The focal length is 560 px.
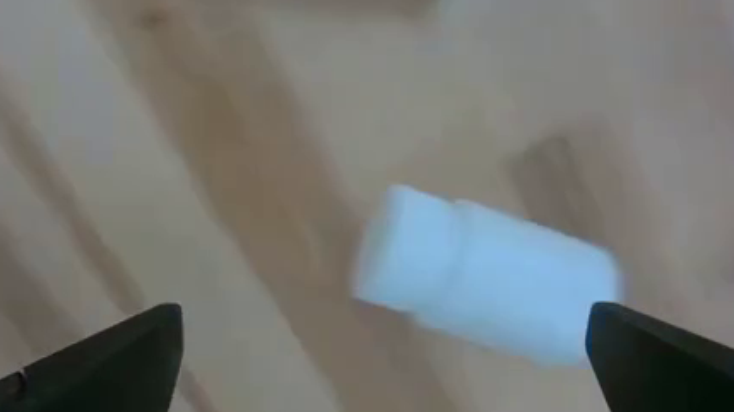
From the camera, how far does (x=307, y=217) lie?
0.593 feet

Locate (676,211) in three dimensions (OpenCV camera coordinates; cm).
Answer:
(10.8, 0.2, 19.9)

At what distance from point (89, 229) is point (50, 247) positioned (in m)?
0.014

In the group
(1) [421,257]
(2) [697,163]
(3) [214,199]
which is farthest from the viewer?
(2) [697,163]

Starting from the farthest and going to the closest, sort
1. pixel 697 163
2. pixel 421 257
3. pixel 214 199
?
pixel 697 163, pixel 214 199, pixel 421 257

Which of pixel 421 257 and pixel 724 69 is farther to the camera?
pixel 724 69

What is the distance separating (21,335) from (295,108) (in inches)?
4.58

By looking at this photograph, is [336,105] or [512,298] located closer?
[512,298]

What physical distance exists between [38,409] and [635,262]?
192mm

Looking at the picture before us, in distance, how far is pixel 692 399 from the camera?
0.080 m

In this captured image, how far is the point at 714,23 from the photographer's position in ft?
0.626

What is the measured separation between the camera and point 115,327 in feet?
0.293

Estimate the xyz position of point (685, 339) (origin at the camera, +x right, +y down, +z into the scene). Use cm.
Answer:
(4.9, 2.1, 8.7)

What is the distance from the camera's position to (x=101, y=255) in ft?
0.567

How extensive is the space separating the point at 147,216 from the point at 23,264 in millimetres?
43

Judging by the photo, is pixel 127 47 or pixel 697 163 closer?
pixel 127 47

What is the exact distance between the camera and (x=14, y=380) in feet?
0.225

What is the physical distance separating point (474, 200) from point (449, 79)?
0.041 m

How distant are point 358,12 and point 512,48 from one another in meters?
0.051

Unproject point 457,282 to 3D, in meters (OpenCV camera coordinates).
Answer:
(0.024, 0.021, 0.152)

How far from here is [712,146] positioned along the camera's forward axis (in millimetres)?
197

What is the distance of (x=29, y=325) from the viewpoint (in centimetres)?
17.3

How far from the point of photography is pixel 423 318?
16.0cm
